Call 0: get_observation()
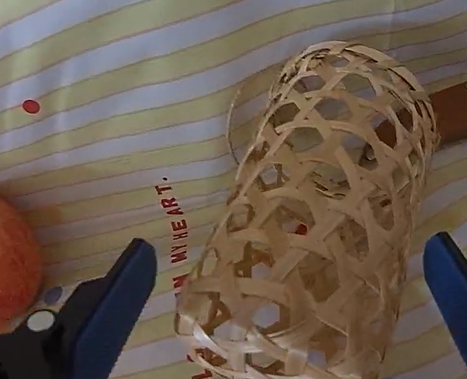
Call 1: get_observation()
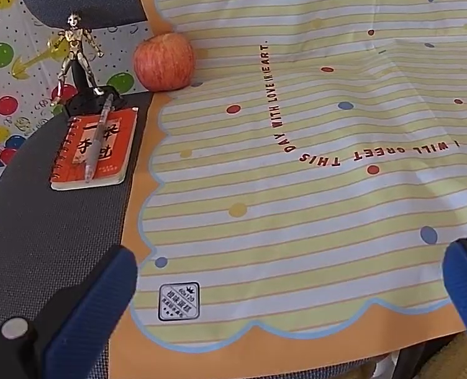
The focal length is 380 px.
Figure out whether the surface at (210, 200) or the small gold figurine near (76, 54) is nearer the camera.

surface at (210, 200)

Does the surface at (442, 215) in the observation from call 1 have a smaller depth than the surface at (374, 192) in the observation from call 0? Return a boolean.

false

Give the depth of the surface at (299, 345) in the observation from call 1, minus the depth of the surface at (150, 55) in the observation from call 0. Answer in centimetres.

6.2

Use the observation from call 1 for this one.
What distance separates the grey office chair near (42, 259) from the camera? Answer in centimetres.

29.1

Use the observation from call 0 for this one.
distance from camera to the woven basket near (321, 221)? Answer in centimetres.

10.3

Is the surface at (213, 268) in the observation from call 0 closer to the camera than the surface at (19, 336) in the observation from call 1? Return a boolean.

false

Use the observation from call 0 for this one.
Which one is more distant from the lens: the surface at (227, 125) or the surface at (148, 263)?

surface at (227, 125)

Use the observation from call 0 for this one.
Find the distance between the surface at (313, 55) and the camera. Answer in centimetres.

16.3

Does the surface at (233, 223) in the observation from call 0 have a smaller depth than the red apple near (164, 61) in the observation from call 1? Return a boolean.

true

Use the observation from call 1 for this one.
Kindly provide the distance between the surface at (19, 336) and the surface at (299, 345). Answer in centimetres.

18.7

